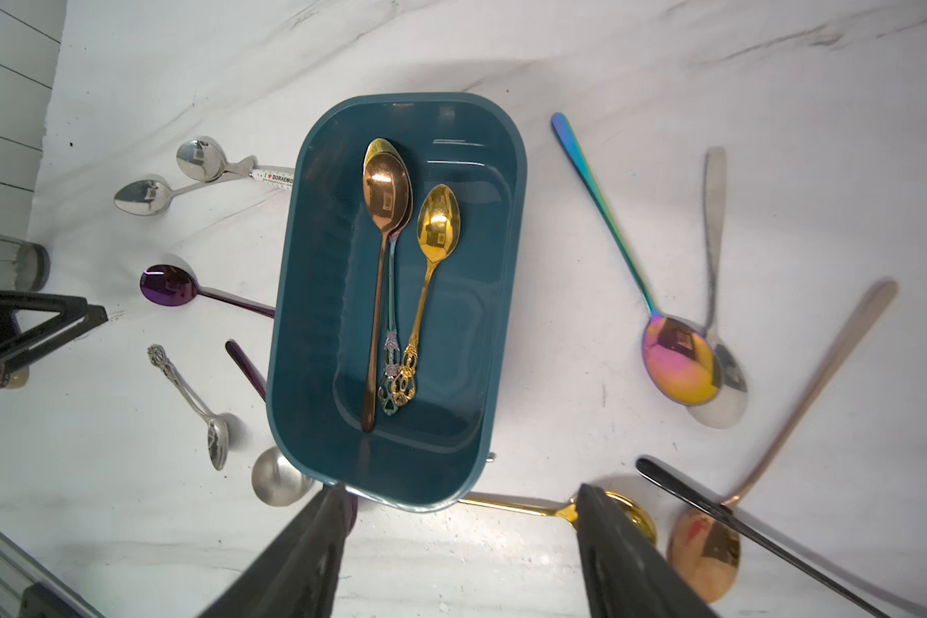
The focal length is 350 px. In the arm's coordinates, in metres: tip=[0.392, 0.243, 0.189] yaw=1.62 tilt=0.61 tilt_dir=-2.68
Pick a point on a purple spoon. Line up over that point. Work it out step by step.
Purple spoon: pixel (170, 286)
Going straight down, the gripper lands at: (523, 404)
Error right in the image ≈ -0.348 m
Error up in the image ≈ 0.091 m
Image right, in the arm's axes = (cos(yaw), sin(yaw)) = (cos(1.62), sin(1.62)) = (-0.049, 0.999)
Image up, in the arm's axes = (-sin(yaw), cos(yaw)) = (-0.999, -0.049)
Move = error right × image right + error up × image up = -0.348 × (-0.049, 0.999) + 0.091 × (-0.999, -0.049) = (-0.074, -0.352) m
New position = tip + move = (0.392, 0.243) + (-0.074, -0.352) = (0.318, -0.109) m
Distance to move = √((-0.074)² + (-0.352)²) = 0.360 m
Already lined up (within 0.02 m)? 0.360 ≥ 0.02, so no
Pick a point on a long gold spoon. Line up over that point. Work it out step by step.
Long gold spoon: pixel (705, 544)
Going straight down, the gripper lands at: (523, 404)
Error right in the image ≈ 0.111 m
Error up in the image ≈ -0.070 m
Image right, in the arm's axes = (cos(yaw), sin(yaw)) = (cos(1.62), sin(1.62)) = (-0.049, 0.999)
Image up, in the arm's axes = (-sin(yaw), cos(yaw)) = (-0.999, -0.049)
Move = error right × image right + error up × image up = 0.111 × (-0.049, 0.999) + (-0.070) × (-0.999, -0.049) = (0.064, 0.114) m
New position = tip + move = (0.392, 0.243) + (0.064, 0.114) = (0.456, 0.357) m
Distance to move = √(0.064² + 0.114²) = 0.131 m
Already lined up (within 0.02 m)? 0.131 ≥ 0.02, so no
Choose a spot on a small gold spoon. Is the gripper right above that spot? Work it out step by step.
Small gold spoon: pixel (438, 222)
Going straight down, the gripper lands at: (523, 404)
Error right in the image ≈ -0.059 m
Error up in the image ≈ 0.126 m
Image right, in the arm's axes = (cos(yaw), sin(yaw)) = (cos(1.62), sin(1.62)) = (-0.049, 0.999)
Image up, in the arm's axes = (-sin(yaw), cos(yaw)) = (-0.999, -0.049)
Move = error right × image right + error up × image up = -0.059 × (-0.049, 0.999) + 0.126 × (-0.999, -0.049) = (-0.123, -0.065) m
New position = tip + move = (0.392, 0.243) + (-0.123, -0.065) = (0.269, 0.178) m
Distance to move = √((-0.123)² + (-0.065)²) = 0.139 m
Lined up (within 0.02 m)? 0.139 ≥ 0.02, so no
